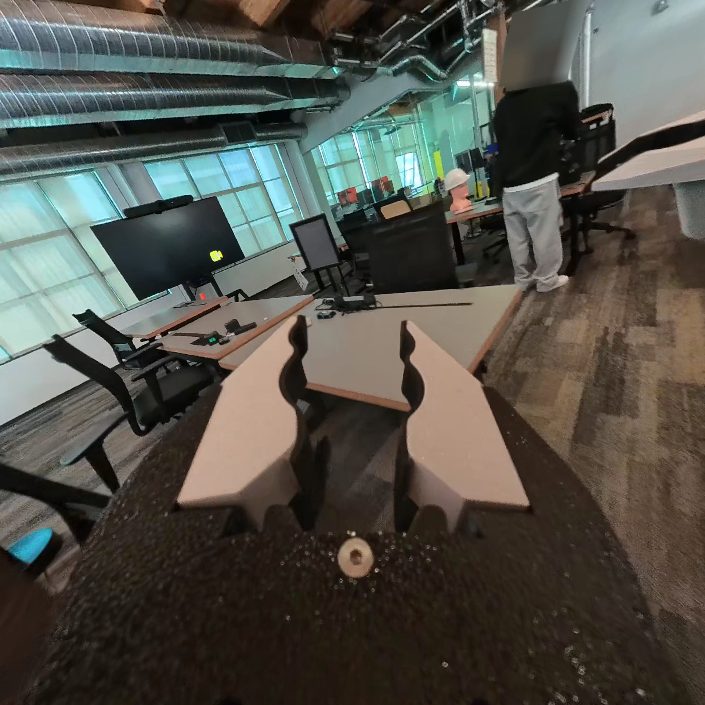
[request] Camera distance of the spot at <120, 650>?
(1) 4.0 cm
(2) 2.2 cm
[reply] 1
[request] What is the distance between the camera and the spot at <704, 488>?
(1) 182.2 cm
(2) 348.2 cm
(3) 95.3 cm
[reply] 3
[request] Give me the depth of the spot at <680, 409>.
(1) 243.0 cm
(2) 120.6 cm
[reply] 2
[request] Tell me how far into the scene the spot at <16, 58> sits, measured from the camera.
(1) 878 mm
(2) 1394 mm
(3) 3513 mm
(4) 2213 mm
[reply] 4
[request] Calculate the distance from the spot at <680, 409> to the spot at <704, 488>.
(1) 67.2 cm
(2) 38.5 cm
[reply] 2
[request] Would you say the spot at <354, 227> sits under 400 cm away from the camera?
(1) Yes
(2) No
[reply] 1
